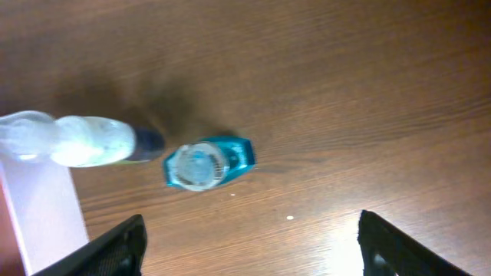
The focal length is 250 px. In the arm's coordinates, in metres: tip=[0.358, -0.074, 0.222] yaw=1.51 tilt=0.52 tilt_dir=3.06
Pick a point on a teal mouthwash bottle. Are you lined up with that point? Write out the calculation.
Teal mouthwash bottle: pixel (209, 162)
Going straight down, the gripper lands at: (242, 180)
Error right in the picture: about -0.020 m
Error up in the picture: about 0.025 m
Picture right, in the arm's axes = (cos(yaw), sin(yaw)) = (cos(1.51), sin(1.51)) = (0.061, 0.998)
Picture up, in the arm's axes = (-sin(yaw), cos(yaw)) = (-0.998, 0.061)
Move = error right * picture right + error up * picture up = -0.020 * (0.061, 0.998) + 0.025 * (-0.998, 0.061) = (-0.026, -0.018) m
Goal = tip + move = (0.358, -0.074) + (-0.026, -0.018) = (0.332, -0.092) m
Length of the move = sqrt((-0.026)^2 + (-0.018)^2) = 0.032 m
Lined up (within 0.02 m)? 0.032 >= 0.02, so no
